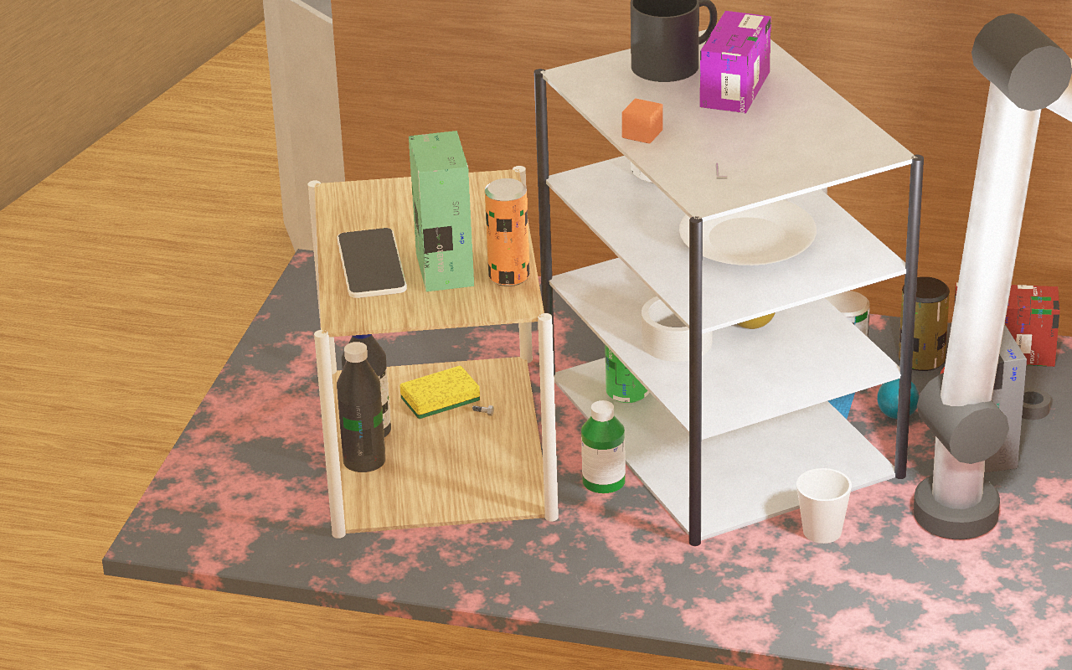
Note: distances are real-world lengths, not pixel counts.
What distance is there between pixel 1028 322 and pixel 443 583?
93.9 centimetres

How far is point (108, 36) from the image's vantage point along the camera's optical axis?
19.792 ft

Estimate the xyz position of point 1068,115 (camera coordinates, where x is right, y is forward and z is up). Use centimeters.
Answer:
(63.8, 324.1, 26.3)

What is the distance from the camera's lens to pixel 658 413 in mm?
3760

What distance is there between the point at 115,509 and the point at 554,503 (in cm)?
159.3

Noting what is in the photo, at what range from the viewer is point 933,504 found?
138.54 inches

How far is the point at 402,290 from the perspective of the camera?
11.348ft

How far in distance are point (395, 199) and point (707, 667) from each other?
1.229 m

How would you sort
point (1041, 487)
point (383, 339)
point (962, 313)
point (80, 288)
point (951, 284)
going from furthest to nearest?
point (80, 288) > point (951, 284) > point (383, 339) > point (1041, 487) > point (962, 313)

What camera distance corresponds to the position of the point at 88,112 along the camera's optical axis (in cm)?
603.8

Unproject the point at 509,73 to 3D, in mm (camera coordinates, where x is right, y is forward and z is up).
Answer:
(-41, 4208, 407)

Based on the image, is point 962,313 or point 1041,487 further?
point 1041,487

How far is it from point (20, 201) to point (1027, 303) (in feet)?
9.078

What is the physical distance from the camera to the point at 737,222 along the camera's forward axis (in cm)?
355.0

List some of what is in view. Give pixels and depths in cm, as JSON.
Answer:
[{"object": "mug", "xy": [667, 38], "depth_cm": 351.3}, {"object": "can", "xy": [507, 232], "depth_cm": 341.8}]

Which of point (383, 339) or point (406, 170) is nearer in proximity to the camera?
point (383, 339)

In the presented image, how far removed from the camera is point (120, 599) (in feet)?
15.477

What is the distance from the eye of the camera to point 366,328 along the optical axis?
3.394 metres
